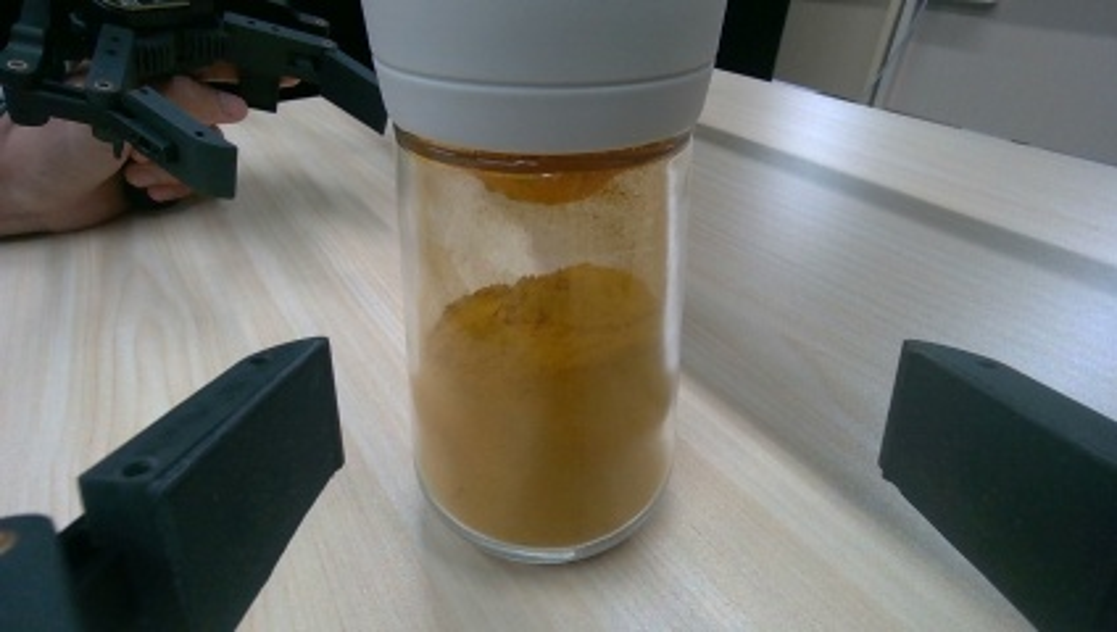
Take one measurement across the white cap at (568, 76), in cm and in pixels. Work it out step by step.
Actual size ≈ 6.2 cm
Opposite edges: (378, 76), (709, 76)
Size in the image = 709 - 378 = 331 px
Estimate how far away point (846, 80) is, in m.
1.59
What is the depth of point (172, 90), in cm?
27.7
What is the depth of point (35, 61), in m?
0.22
